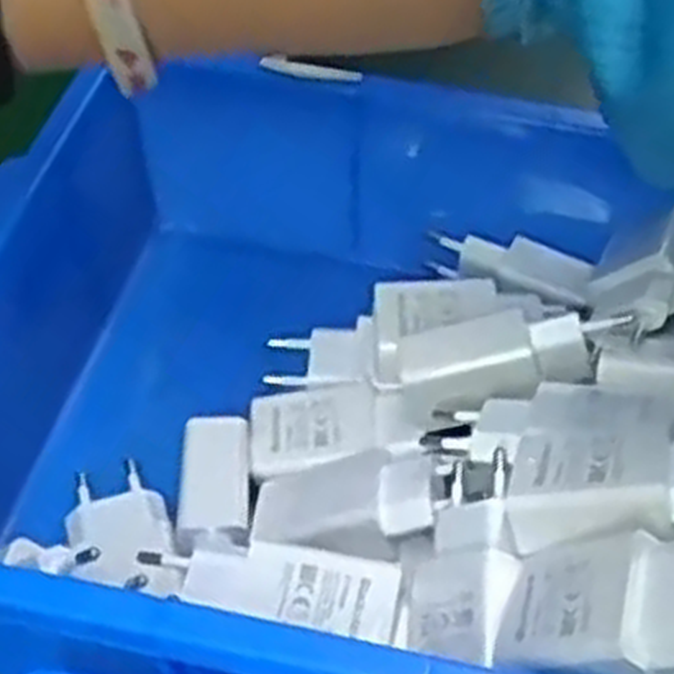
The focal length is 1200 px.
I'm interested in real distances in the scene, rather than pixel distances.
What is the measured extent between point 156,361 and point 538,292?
0.515ft

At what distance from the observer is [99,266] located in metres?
0.495

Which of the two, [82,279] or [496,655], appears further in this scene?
[82,279]

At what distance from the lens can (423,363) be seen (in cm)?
41.5

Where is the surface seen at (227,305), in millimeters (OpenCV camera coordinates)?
(-46, -13, 513)

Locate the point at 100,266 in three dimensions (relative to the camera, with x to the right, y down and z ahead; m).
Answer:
(-0.096, -0.029, 0.495)

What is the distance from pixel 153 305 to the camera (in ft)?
1.679

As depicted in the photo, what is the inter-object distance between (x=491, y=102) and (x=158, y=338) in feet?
0.550

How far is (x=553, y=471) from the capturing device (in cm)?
34.9

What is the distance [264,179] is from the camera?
0.506 metres

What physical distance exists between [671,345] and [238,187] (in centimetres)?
20.2

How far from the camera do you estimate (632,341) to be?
0.405 metres

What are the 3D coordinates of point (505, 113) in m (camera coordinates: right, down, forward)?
(0.065, -0.086, 0.458)

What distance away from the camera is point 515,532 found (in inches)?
13.76

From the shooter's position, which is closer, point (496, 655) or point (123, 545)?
point (496, 655)

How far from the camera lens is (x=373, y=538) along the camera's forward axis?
0.401m

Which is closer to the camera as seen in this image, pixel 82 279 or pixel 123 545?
pixel 123 545

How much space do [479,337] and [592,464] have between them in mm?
82

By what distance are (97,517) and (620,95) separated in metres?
0.229

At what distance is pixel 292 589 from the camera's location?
354mm

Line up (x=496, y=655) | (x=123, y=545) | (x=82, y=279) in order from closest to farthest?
(x=496, y=655), (x=123, y=545), (x=82, y=279)

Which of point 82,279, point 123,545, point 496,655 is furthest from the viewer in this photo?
point 82,279

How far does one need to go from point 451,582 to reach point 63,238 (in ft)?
0.696
